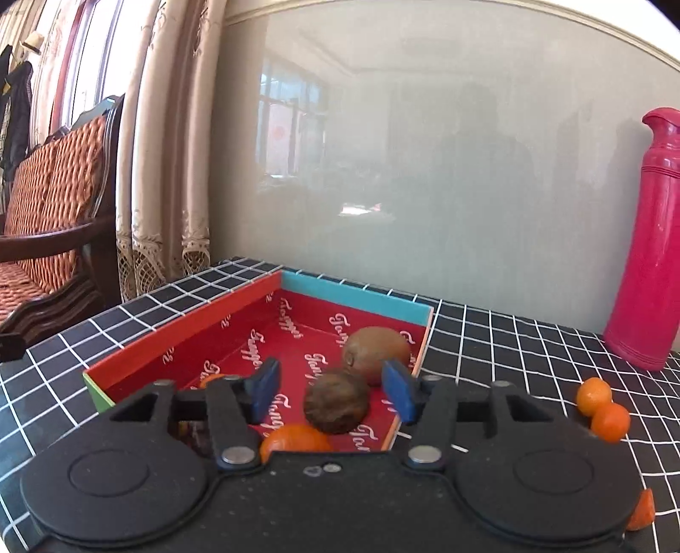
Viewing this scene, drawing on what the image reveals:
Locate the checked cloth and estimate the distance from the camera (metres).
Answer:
(510, 340), 0.347 metres

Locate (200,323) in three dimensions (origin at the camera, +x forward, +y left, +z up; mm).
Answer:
(233, 105, -27)

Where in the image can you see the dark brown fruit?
(335, 400)

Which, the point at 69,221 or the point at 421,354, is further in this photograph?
the point at 69,221

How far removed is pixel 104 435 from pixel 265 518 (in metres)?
0.043

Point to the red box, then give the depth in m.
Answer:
[238, 312], 0.279 m

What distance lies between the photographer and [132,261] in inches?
21.49

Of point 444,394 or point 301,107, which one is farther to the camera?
point 301,107

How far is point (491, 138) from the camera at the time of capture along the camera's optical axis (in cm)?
39.5

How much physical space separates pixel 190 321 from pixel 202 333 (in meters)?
0.019

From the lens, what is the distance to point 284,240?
0.582m

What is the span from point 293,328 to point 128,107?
1.773 feet

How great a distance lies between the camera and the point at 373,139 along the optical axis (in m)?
0.468

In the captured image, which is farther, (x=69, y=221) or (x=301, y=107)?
(x=69, y=221)

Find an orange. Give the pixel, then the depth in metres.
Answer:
(295, 440), 0.146 metres

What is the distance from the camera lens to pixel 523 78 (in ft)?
1.110

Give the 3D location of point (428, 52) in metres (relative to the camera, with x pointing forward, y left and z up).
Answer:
(0.385, -0.152, 0.378)

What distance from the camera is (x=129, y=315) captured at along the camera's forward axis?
12.38 inches

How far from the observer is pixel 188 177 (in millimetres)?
531

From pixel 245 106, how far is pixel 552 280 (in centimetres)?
63.8

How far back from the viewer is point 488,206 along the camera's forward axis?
42.7cm
